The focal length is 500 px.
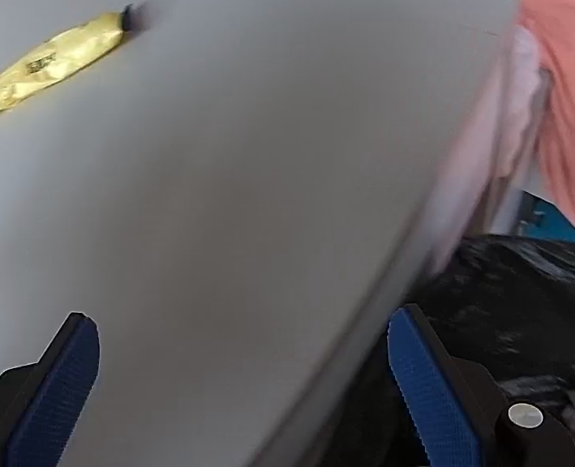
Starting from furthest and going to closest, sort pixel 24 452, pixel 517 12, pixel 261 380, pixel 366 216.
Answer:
1. pixel 517 12
2. pixel 366 216
3. pixel 261 380
4. pixel 24 452

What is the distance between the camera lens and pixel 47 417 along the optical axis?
0.278ft

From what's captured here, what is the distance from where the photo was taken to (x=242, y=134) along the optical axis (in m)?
0.255

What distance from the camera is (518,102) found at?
0.544 metres

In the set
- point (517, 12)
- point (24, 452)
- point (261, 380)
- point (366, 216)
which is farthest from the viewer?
point (517, 12)

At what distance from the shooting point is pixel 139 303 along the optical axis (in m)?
0.226

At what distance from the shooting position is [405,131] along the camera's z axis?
0.754 ft

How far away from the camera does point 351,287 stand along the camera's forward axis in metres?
0.204

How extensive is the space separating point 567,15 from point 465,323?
50.1 cm

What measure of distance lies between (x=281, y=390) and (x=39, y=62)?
0.931 feet

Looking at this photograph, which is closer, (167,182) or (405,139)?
(405,139)

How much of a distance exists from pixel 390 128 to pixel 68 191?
0.183 metres

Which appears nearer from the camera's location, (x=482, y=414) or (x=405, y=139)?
(x=482, y=414)

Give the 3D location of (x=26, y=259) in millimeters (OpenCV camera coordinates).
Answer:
(-148, 17, 257)

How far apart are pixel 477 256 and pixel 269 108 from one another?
152 mm

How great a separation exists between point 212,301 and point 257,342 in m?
0.029

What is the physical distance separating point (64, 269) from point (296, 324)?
130 millimetres

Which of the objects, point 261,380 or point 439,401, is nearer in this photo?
point 439,401

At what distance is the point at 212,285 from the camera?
220 millimetres

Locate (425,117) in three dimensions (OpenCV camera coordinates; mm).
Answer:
(68, -55, 230)

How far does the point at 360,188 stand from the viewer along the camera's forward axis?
0.223m

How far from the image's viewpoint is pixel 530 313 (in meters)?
0.315

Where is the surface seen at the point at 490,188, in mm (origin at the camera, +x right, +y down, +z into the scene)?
(185, -38, 425)
